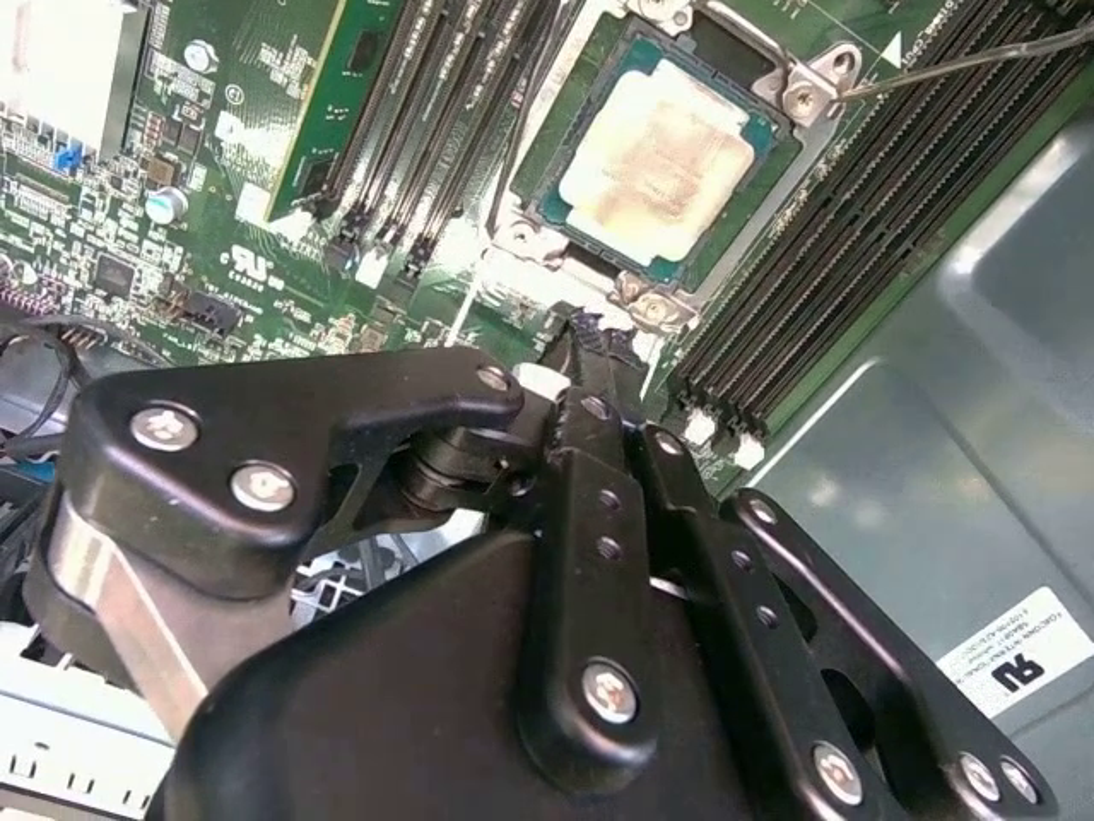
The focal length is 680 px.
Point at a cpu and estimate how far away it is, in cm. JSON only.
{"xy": [662, 151], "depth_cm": 18.2}
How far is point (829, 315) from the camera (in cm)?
21.3
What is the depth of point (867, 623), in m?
0.102
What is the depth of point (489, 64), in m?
0.177
